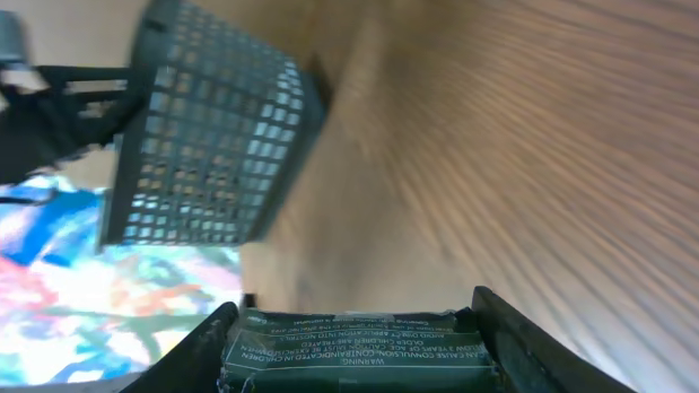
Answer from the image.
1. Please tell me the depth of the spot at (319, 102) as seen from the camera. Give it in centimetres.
61.1cm
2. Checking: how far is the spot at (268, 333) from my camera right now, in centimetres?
8.5cm
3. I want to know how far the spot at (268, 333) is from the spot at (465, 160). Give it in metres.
0.257m
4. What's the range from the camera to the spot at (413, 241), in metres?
0.342m
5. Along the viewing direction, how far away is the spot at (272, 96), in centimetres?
54.2cm
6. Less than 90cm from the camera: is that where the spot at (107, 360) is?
No
